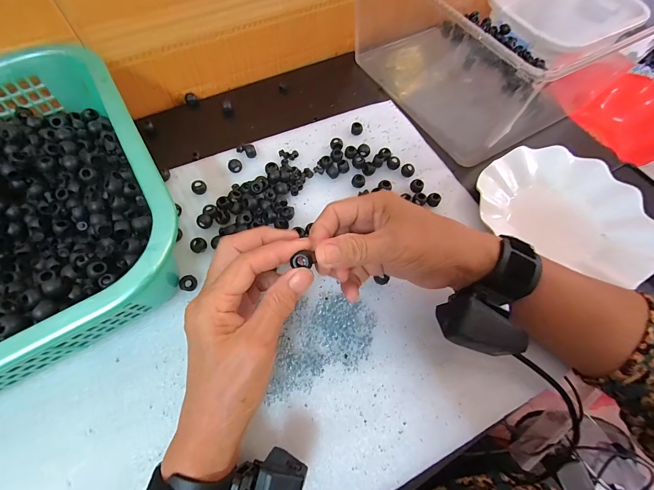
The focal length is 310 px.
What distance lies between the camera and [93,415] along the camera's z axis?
24.9cm

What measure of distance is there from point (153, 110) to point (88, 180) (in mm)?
174

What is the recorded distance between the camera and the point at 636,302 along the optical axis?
243 mm

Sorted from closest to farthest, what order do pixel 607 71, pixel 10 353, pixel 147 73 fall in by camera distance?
pixel 10 353 < pixel 147 73 < pixel 607 71

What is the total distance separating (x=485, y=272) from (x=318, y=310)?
0.479ft

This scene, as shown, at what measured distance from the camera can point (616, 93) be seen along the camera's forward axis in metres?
0.621

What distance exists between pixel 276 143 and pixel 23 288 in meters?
0.279

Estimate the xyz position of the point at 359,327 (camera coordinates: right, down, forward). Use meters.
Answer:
(0.030, 0.077, 0.283)

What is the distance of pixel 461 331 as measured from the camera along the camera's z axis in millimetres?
220

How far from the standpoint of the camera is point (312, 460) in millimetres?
242

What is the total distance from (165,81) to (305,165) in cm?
21.7

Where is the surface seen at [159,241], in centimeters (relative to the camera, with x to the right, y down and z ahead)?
(-11.3, -0.2, 20.7)

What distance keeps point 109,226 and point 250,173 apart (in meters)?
0.153

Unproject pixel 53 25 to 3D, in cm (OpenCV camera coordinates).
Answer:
(-26.8, -21.5, 30.0)

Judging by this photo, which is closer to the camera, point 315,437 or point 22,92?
point 315,437

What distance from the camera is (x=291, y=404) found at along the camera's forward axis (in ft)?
0.843

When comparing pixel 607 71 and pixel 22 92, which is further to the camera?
pixel 607 71

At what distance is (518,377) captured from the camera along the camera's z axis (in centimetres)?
26.5

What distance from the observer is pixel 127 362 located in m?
0.267

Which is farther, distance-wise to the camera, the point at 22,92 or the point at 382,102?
the point at 382,102

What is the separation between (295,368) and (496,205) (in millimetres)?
287

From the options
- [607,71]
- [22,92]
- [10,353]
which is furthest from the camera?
[607,71]

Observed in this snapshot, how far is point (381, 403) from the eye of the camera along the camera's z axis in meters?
0.261
